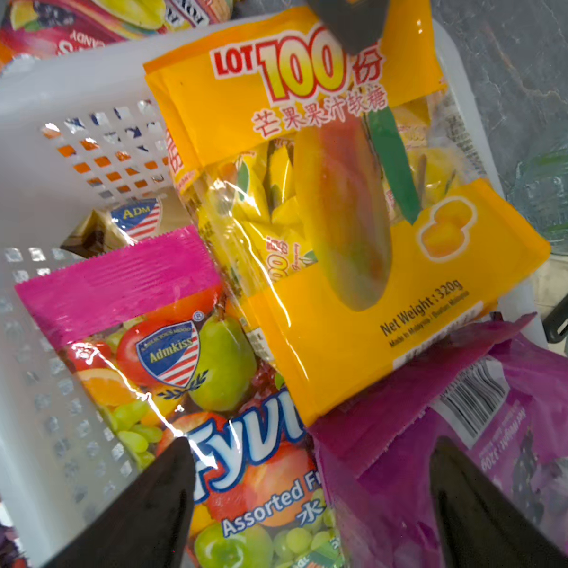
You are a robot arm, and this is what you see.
1. Move the end effector until it points at the flag shield near <120, 224> — how far in each direction, sideways and vertical?
Left: 10.3 centimeters, then up: 3.5 centimeters
2. Test item: indicate whether the purple grape bag near <492, 442> is located left or right of the gripper.
Right
3. The flag shield near <120, 224> — how far ahead of the fingertips along the approach axis?
10.3 centimeters
